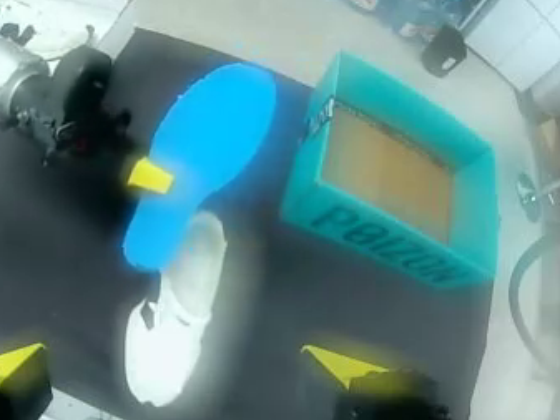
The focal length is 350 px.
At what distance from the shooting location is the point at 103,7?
0.542 m

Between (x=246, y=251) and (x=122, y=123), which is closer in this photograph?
(x=122, y=123)

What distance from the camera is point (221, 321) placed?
1.720ft

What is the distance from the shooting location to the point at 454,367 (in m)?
0.654

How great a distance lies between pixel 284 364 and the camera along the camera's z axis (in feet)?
1.763

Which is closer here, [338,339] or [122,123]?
[122,123]

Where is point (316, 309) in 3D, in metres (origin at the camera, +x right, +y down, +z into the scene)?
(0.067, 0.166, 0.581)

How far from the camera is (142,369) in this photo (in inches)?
16.29

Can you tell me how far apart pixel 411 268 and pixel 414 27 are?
2113 mm

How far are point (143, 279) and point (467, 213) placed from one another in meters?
0.664

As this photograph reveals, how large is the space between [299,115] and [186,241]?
0.365 m

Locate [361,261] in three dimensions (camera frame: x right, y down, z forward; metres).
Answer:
(0.154, 0.092, 0.636)

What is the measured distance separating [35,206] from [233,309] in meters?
0.370

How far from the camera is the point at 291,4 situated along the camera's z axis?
77.96 inches

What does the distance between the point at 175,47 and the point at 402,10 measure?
1993mm

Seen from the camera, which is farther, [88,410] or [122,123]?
[88,410]

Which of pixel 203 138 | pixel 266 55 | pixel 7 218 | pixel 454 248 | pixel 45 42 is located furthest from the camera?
pixel 266 55

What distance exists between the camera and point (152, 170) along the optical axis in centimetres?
31.2

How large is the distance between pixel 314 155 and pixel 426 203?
35.2 cm

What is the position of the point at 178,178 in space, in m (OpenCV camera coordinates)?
(-0.096, -0.030, 0.323)

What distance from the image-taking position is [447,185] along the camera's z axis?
76.9 cm

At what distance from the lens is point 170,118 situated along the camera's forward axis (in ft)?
0.980

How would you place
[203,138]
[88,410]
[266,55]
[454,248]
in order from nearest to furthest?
[203,138] < [454,248] < [88,410] < [266,55]
